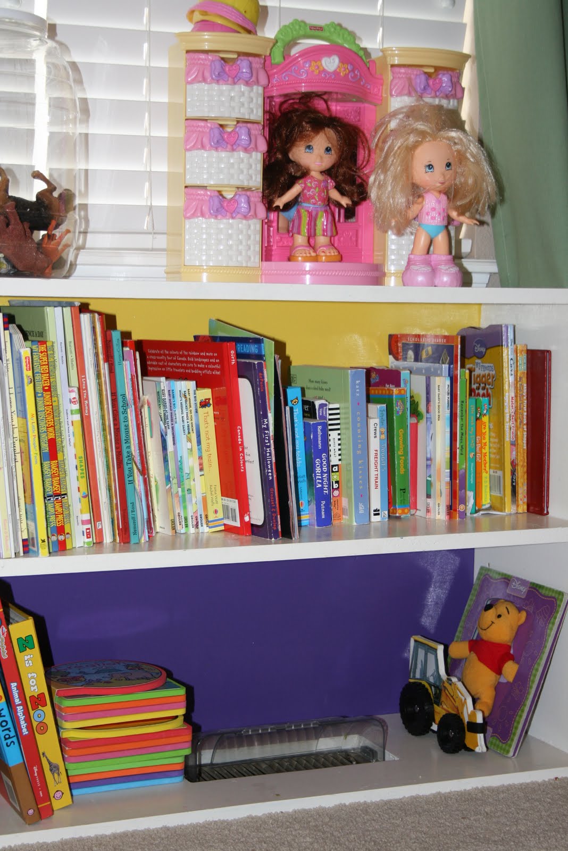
Input: Need the brown haired doll located at (x=312, y=172)'s length. Use meters.
Output: about 0.18 metres
Input: Can the hand, opened 0.2 metres, get around the pink and white stacked drawer toy located at (x=223, y=156)?
Output: yes
Input: how long the pink and white stacked drawer toy located at (x=223, y=156) is, in meters?
Output: about 0.27 metres
Input: How wide must the gripper open to fit around the winnie the pooh plush toy located at (x=490, y=652), in meters?
Output: about 0.08 metres
